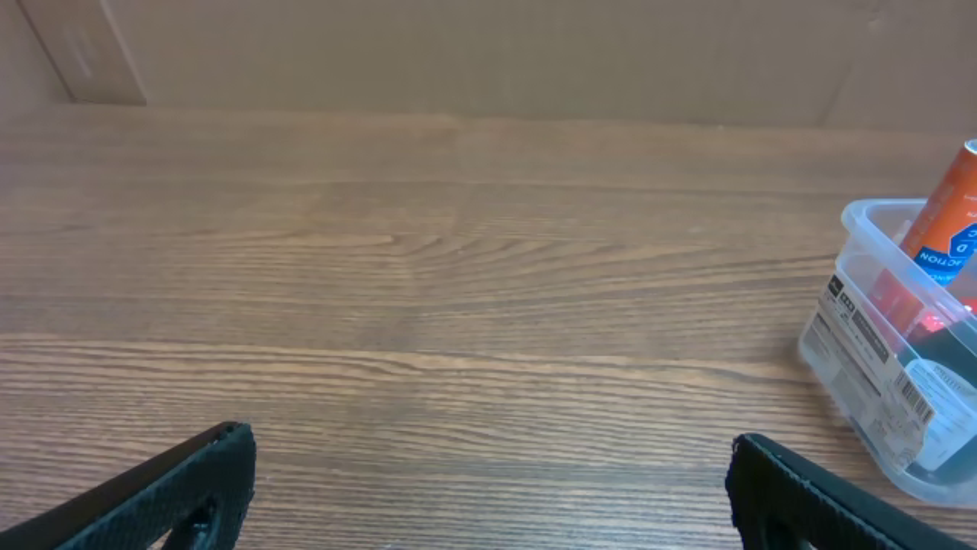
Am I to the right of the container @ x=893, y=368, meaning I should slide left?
no
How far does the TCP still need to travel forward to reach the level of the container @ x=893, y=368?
Roughly 4.7 in ahead of the tips.
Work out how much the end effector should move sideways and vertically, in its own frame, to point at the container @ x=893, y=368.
Go 7.6 in right and 2.8 in down.
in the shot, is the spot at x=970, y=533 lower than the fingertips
Yes.
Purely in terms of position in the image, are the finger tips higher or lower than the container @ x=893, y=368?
In the image, the finger tips appear lower than the container @ x=893, y=368.
